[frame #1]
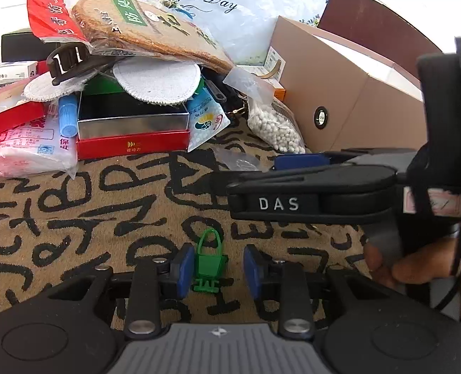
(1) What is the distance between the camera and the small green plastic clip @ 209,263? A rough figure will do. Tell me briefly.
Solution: The camera is 6 in from the small green plastic clip @ 209,263.
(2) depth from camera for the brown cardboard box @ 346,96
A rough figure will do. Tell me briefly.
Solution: Roughly 9 in.
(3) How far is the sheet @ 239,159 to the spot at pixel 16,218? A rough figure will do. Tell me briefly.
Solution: Roughly 8 in.
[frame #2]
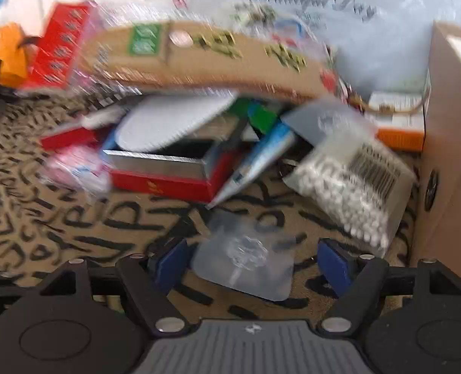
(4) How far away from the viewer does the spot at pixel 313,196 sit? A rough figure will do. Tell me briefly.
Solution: The camera is 7 in from the spot at pixel 313,196.
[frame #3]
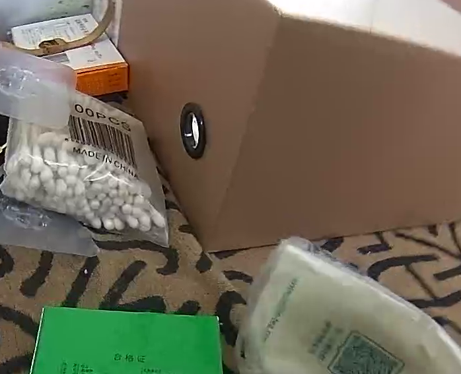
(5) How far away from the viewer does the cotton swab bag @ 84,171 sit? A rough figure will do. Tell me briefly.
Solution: Roughly 8 in.
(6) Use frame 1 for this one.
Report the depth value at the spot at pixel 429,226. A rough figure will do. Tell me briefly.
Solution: Roughly 4 in from the viewpoint.
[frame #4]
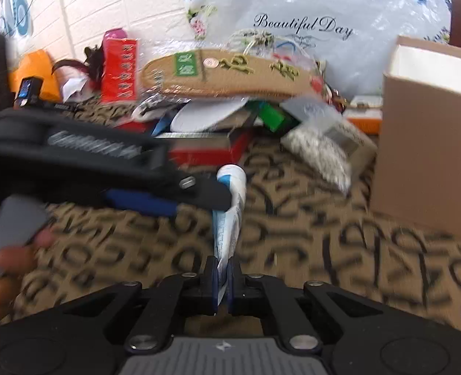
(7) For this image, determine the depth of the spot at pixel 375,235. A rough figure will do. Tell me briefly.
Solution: It's about 7 in away.
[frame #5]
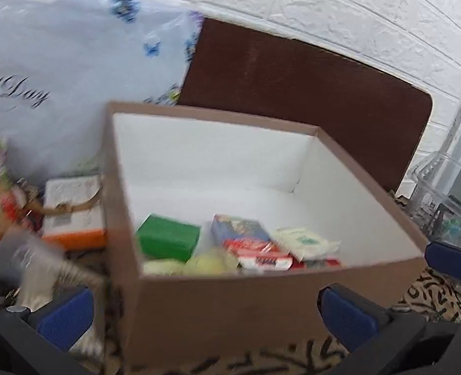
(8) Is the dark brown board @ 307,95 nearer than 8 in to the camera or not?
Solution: no
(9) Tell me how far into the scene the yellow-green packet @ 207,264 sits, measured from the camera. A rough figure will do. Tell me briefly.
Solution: About 15 in.
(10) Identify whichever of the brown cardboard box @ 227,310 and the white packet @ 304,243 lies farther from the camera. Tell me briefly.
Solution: That's the white packet.
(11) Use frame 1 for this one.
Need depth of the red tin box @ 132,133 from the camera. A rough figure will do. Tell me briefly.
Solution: I'd estimate 8 in.
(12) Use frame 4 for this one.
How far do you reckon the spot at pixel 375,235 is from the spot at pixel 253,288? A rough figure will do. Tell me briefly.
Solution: Looks like 6 in.
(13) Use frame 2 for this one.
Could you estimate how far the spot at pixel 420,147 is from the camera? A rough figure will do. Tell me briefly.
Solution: Its depth is about 9 in.
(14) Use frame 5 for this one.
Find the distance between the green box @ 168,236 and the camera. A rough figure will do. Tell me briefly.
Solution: 15 in from the camera.
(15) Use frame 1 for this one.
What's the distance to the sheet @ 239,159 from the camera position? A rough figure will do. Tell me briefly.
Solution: Close to 10 in.
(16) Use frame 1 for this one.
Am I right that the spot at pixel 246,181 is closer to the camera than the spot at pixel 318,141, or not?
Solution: yes
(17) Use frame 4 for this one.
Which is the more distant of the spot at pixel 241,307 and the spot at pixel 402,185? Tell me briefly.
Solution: Looks like the spot at pixel 402,185.
